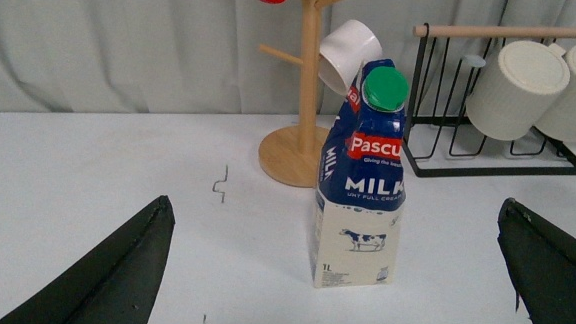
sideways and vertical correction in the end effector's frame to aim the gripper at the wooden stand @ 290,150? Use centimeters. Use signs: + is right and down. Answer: -1.0, 23.6
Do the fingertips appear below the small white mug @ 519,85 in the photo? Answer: yes
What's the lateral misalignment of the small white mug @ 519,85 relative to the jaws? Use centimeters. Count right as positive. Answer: 23.0
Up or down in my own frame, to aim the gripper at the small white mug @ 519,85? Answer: down
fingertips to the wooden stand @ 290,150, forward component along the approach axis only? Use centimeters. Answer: 36.2
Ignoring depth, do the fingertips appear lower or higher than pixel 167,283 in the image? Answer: higher
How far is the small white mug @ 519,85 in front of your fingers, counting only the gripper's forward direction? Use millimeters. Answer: 298
